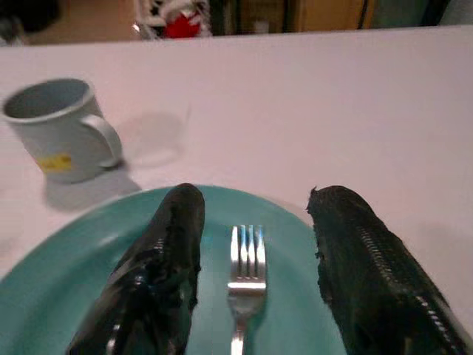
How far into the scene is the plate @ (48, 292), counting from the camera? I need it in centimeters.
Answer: 20.2
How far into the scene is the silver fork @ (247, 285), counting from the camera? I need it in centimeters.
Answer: 19.7
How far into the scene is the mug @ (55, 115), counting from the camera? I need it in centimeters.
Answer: 24.7
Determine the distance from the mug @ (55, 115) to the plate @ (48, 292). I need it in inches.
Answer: 5.4
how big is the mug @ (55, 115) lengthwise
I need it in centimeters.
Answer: 10.3
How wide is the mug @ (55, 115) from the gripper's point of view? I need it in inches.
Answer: 2.7
